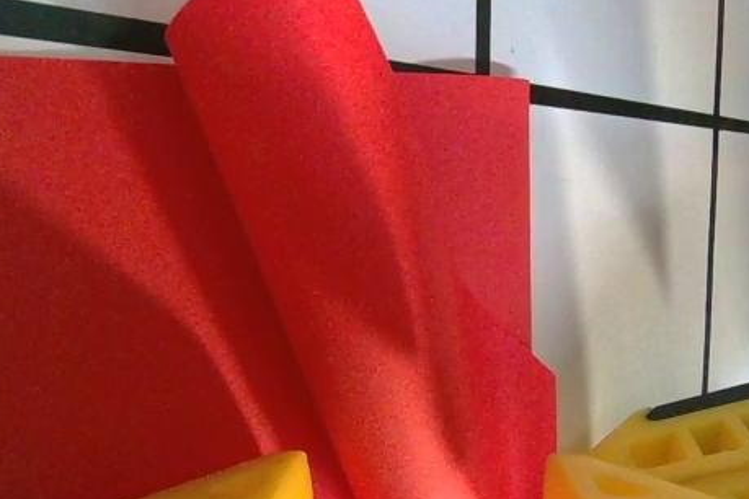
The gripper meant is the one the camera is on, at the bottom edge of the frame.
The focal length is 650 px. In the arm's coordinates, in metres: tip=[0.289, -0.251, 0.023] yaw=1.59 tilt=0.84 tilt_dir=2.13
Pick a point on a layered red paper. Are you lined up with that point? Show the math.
Layered red paper: pixel (209, 261)
Going straight down, the gripper lands at: (398, 473)
Offset right in the image ≈ -0.025 m
Offset up in the image ≈ 0.033 m
Image right, in the arm's axes = (cos(yaw), sin(yaw)) = (cos(1.59), sin(1.59)) = (-0.019, 1.000)
Image up, in the arm's axes = (-sin(yaw), cos(yaw)) = (-1.000, -0.019)
Move = offset right × image right + offset up × image up = -0.025 × (-0.019, 1.000) + 0.033 × (-1.000, -0.019) = (-0.033, -0.026) m
Target = tip + move = (0.289, -0.251) + (-0.033, -0.026) = (0.256, -0.277) m
Length of the move = √((-0.033)² + (-0.026)²) = 0.042 m
Lined up (within 0.02 m)? 0.042 ≥ 0.02, so no
